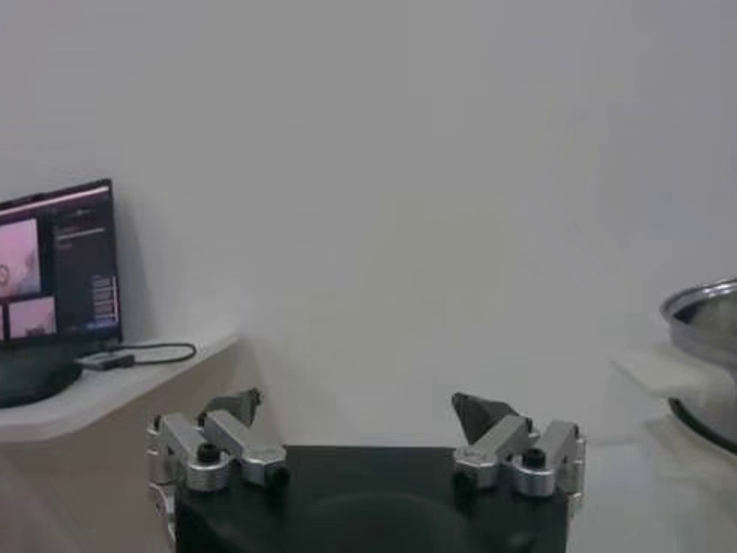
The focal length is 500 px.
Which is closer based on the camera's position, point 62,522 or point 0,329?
point 0,329

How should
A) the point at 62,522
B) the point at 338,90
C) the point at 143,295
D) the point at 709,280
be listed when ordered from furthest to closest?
the point at 62,522 > the point at 143,295 > the point at 338,90 > the point at 709,280

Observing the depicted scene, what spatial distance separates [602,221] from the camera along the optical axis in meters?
0.62

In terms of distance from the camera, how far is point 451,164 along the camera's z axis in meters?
0.66

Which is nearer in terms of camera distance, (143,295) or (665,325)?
(665,325)

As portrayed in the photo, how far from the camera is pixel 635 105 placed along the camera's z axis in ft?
1.98

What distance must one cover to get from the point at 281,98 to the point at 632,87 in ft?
1.48

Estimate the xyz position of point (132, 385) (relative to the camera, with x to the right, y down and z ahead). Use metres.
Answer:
(-0.243, 0.112, 0.493)

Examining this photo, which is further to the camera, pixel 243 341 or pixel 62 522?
pixel 62 522

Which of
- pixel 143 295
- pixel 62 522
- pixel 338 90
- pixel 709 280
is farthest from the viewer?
pixel 62 522

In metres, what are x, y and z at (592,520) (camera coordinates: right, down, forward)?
(0.220, 0.240, 0.496)

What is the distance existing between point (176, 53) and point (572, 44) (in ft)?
1.83

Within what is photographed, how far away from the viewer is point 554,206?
630mm

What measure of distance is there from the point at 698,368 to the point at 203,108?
0.69 meters

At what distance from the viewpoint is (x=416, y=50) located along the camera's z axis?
0.66 meters

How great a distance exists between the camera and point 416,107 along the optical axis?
66.2 cm

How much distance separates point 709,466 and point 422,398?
0.39 meters

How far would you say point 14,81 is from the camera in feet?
2.65

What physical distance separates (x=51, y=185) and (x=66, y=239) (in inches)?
4.89

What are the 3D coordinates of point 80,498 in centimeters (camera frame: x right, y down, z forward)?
(-51.1, 39.2, 83.7)

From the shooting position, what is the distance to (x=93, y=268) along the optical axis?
741 mm

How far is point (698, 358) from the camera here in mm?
326

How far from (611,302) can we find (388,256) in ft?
0.93
